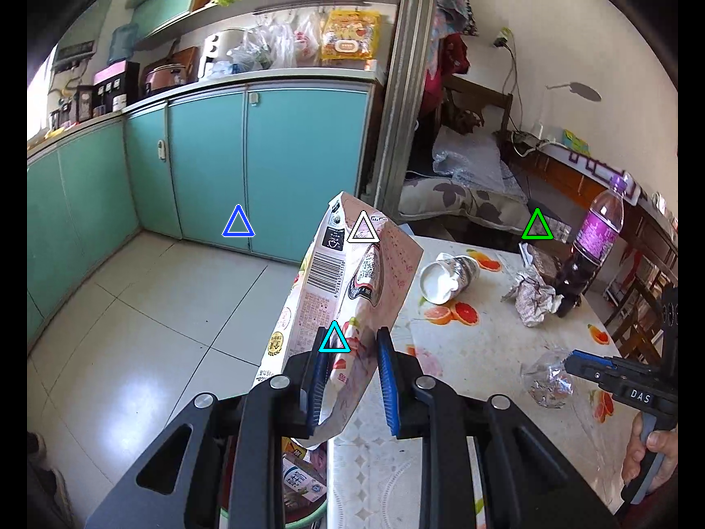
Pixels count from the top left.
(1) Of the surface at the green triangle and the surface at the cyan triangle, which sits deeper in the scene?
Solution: the surface at the green triangle
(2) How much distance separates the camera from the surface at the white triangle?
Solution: 6.2 inches
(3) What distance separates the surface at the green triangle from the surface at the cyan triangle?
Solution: 45.6 inches
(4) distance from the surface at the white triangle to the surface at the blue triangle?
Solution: 36.5 inches
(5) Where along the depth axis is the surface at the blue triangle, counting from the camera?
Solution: 36.7 inches
